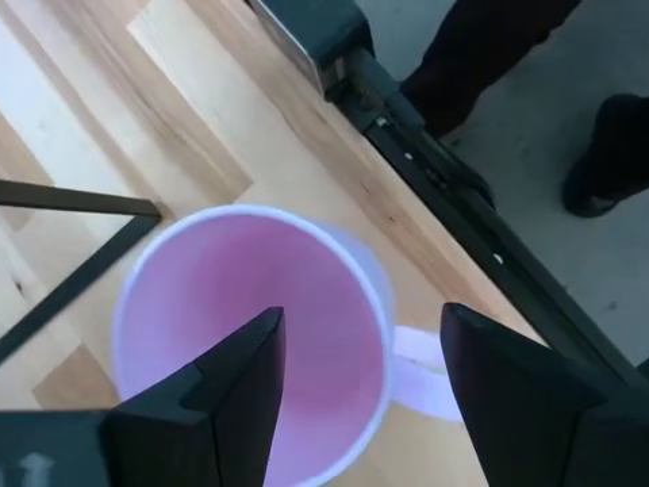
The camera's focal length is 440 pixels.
Can you tell if the spot at pixel (181, 273) is more than 8 cm away from the camera? Return JSON.
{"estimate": true}

Check whether the spot at pixel (49, 102) lies at a greater depth than the spot at pixel (477, 302). Return JSON.
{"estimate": true}

Say how far the spot at pixel (477, 302) is from the spot at pixel (384, 434). Use cm. No need to be exact. Return JSON.
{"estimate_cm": 8}

